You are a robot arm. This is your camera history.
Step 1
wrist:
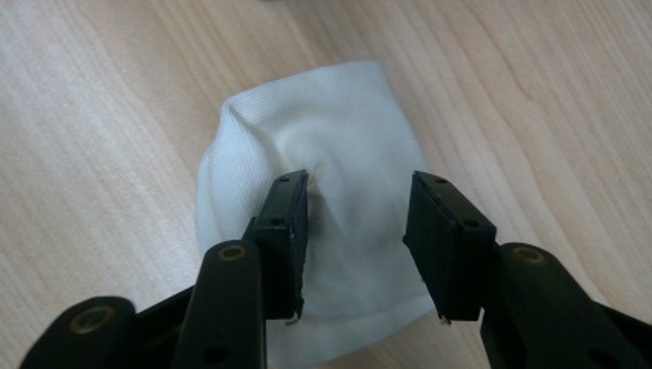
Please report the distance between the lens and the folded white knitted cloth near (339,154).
10.8 centimeters
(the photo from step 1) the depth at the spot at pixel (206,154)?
12.4 centimeters
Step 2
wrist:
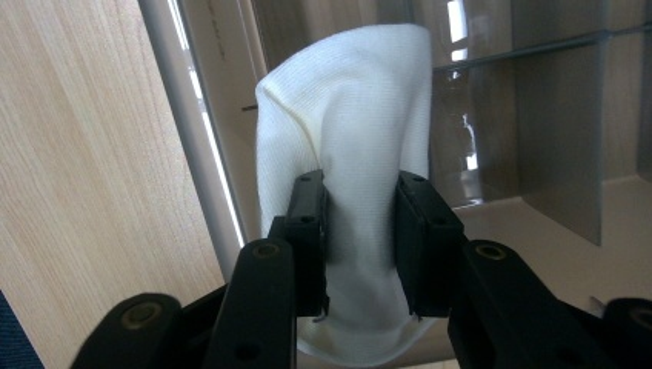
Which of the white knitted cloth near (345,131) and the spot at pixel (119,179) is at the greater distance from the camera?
the spot at pixel (119,179)
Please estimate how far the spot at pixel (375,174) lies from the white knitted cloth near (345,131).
1.5 centimeters
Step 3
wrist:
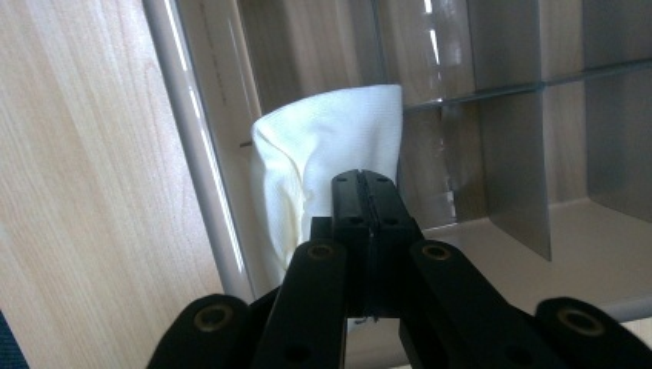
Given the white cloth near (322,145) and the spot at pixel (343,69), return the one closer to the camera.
the white cloth near (322,145)
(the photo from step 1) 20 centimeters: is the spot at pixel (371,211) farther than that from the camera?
no
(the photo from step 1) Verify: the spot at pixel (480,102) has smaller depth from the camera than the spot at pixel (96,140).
no
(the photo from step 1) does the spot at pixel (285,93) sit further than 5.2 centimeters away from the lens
yes
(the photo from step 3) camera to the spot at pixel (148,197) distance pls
17.9 centimeters
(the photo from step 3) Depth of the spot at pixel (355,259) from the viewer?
8.0 centimeters
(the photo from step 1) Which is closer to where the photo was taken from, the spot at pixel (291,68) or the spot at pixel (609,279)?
the spot at pixel (291,68)
